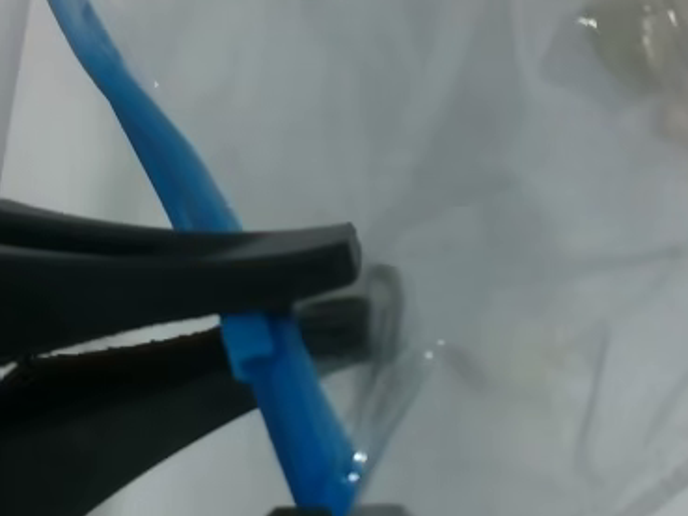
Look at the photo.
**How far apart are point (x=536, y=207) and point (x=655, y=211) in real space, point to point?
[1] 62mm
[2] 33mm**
[2] 33mm

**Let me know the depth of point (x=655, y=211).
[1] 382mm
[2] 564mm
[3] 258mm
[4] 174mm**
[3] 258mm

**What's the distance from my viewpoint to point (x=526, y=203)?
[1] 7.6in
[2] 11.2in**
[2] 11.2in

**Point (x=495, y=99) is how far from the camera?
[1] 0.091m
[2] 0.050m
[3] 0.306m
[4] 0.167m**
[3] 0.306m

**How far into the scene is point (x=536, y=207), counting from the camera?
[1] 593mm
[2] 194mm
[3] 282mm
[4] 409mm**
[3] 282mm

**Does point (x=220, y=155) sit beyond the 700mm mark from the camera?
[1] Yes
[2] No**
[2] No

